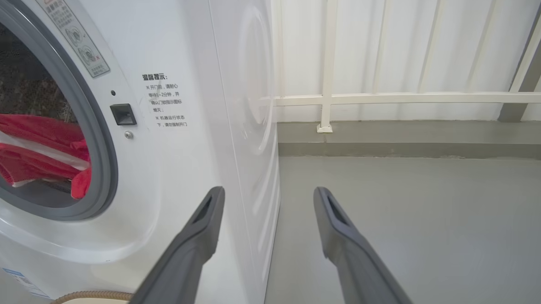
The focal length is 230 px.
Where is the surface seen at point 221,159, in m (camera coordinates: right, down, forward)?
(-0.052, 0.008, 0.233)

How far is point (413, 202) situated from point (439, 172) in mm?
262

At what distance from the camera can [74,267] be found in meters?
0.365

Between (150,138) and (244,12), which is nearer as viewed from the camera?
(150,138)

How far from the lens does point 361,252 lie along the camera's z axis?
70 mm

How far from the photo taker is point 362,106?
126.5 cm

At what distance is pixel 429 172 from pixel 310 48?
78.0cm

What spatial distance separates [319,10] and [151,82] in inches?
44.05

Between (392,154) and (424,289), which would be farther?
(392,154)

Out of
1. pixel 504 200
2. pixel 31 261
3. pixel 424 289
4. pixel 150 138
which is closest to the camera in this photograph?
pixel 150 138

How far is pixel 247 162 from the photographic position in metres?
0.340

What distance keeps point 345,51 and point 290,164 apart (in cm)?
61.4

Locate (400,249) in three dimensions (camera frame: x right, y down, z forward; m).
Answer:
(0.361, 0.271, 0.607)

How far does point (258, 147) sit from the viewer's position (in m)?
0.415

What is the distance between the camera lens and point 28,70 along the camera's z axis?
0.509 meters

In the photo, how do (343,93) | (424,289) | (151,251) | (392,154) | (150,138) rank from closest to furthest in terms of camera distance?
1. (150,138)
2. (151,251)
3. (424,289)
4. (392,154)
5. (343,93)

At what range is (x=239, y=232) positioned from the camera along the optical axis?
11.58 inches

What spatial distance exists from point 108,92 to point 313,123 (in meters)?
1.153

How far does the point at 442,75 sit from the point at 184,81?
1.291m

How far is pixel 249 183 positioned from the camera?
352mm

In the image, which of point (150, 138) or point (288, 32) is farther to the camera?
point (288, 32)

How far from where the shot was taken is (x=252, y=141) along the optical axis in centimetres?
36.4

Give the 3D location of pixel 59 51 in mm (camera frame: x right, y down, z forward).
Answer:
(-204, -98, 210)
